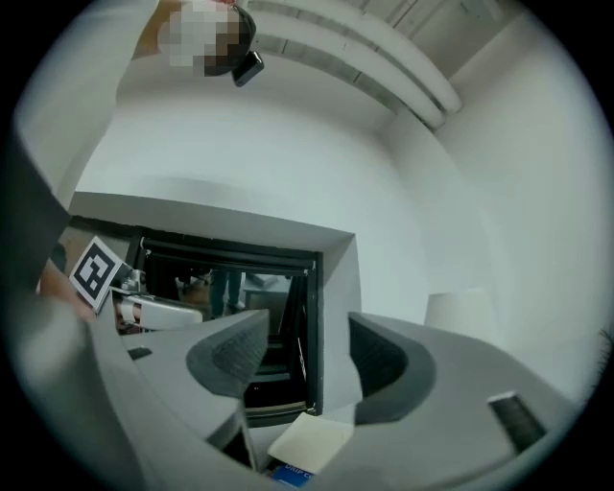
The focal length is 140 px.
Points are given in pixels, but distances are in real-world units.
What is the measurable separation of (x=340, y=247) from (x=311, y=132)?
65.2 cm

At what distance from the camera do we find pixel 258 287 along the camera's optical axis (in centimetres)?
133.8

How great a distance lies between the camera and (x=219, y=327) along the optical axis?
0.070 meters

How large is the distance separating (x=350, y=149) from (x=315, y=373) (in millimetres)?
1262

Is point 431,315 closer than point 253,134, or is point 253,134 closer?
point 431,315

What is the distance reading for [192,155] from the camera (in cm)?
38.3

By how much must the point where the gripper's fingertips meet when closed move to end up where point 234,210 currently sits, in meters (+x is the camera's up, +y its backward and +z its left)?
(0.149, -0.289, 0.214)

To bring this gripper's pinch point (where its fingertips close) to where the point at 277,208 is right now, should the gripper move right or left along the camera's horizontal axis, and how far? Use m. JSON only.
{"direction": "left", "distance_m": 0.094}

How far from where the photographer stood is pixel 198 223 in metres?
0.462

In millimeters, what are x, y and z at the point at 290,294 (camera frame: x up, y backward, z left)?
(-369, -980, 134)

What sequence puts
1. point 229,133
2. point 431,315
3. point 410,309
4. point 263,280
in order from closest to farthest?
1. point 431,315
2. point 229,133
3. point 410,309
4. point 263,280

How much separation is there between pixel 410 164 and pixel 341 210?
87.6cm

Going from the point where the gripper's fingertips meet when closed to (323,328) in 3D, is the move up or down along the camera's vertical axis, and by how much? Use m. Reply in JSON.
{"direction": "down", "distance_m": 0.368}

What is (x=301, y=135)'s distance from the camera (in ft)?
2.120

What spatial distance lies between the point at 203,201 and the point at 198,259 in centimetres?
33.8

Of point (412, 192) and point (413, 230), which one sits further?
point (412, 192)

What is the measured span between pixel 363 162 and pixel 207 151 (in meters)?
0.807

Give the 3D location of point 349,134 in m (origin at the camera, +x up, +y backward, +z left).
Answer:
(0.777, -0.876, -0.291)

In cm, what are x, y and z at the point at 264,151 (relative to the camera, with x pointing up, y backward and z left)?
(36.5, -51.1, 18.0)

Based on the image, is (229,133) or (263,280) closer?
(229,133)

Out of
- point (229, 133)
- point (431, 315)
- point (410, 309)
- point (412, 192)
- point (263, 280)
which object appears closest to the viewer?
point (431, 315)

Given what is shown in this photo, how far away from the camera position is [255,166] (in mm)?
471

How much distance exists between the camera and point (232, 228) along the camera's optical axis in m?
0.507

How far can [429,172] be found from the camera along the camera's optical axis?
76.1 centimetres

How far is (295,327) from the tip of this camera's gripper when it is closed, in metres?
0.834

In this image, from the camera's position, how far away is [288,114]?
2.263ft

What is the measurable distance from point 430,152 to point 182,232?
154.7 centimetres
